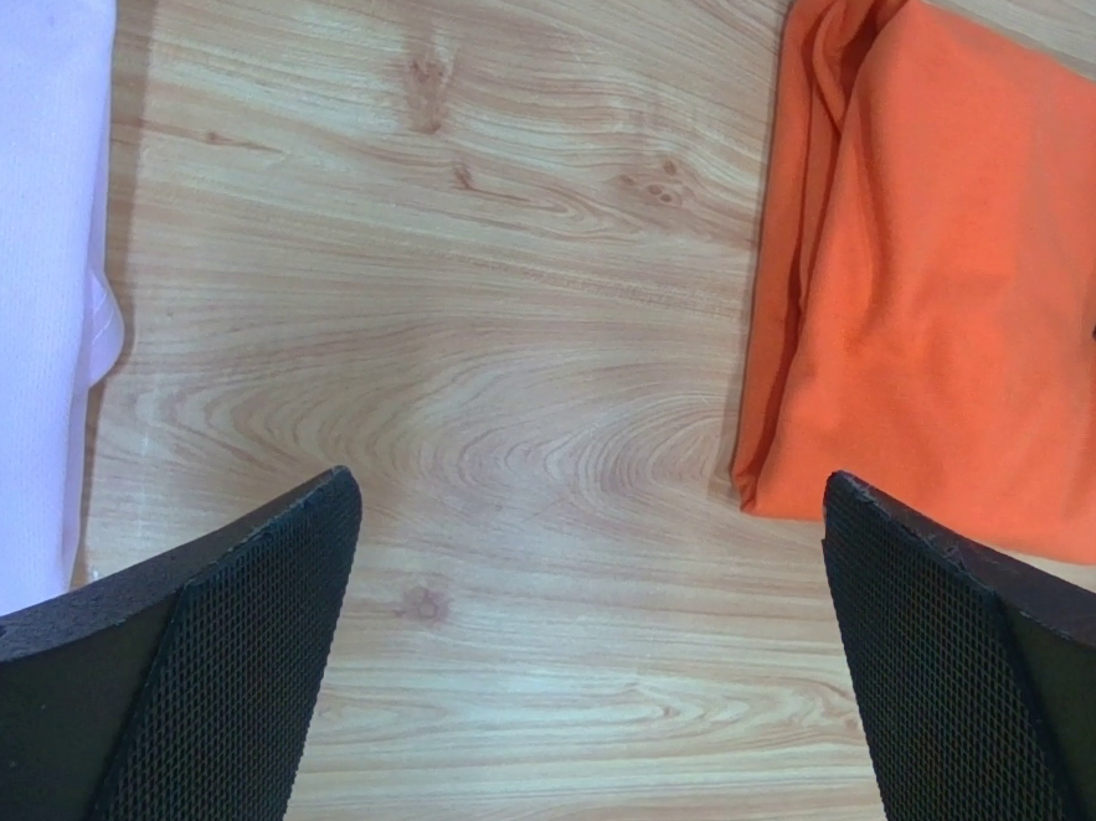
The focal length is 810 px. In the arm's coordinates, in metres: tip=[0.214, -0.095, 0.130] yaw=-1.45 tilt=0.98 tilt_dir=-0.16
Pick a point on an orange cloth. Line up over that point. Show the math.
Orange cloth: pixel (987, 196)
Going straight down, the gripper lands at: (445, 463)
Gap right in the picture ≈ 0.194 m
Gap up in the picture ≈ 0.100 m
Picture right, in the arm's axes = (cos(yaw), sin(yaw)) = (cos(-1.45), sin(-1.45)) = (0.121, -0.993)
Picture up, in the arm's axes = (-sin(yaw), cos(yaw)) = (0.993, 0.121)
Move = gap right · picture right + gap up · picture up = 0.194 · (0.121, -0.993) + 0.100 · (0.993, 0.121) = (0.123, -0.181) m
Target = tip + move = (0.214, -0.095) + (0.123, -0.181) = (0.337, -0.276) m
Distance to move = √(0.123² + (-0.181)²) = 0.219 m
Lined up to begin with (within 0.02 m)? 0.219 ≥ 0.02, so no
